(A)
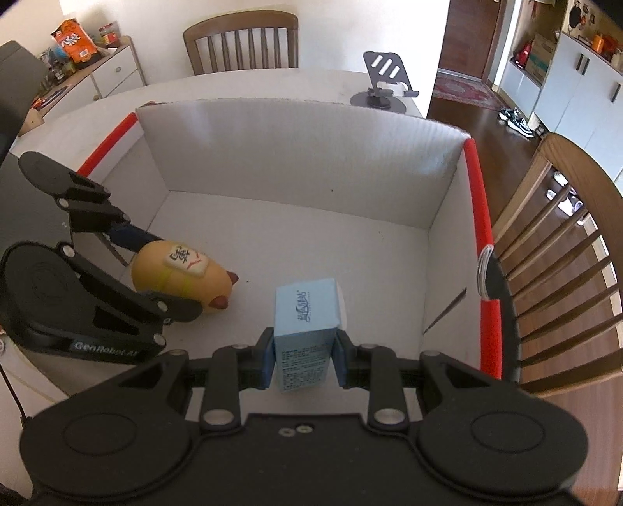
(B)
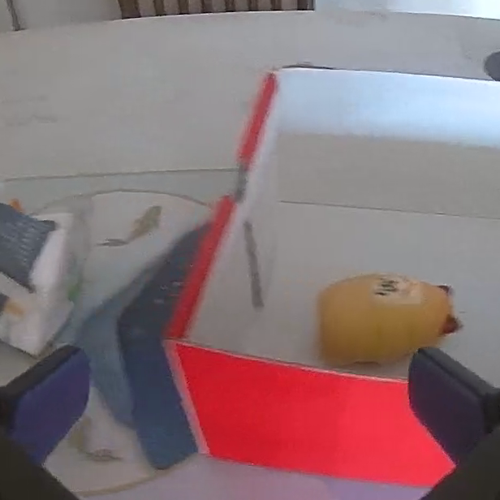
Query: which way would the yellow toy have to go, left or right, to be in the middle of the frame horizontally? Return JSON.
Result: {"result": "left"}
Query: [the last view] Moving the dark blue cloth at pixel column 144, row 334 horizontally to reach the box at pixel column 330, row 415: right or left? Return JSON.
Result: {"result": "right"}
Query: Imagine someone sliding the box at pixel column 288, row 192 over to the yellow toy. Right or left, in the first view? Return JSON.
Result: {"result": "left"}
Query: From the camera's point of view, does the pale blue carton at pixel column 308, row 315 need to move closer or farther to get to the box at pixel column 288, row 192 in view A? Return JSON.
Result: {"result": "farther"}
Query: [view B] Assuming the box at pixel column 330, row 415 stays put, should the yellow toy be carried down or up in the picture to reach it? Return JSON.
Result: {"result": "down"}
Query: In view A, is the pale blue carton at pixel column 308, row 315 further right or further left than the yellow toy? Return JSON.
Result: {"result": "right"}
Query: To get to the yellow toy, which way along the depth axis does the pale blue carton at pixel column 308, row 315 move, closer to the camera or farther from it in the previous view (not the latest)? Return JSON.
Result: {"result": "farther"}
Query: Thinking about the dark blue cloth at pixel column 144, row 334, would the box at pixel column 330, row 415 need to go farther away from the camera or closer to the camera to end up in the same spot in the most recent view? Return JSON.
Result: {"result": "farther"}
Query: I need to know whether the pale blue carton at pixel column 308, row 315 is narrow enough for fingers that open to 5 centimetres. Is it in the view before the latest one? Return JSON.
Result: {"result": true}
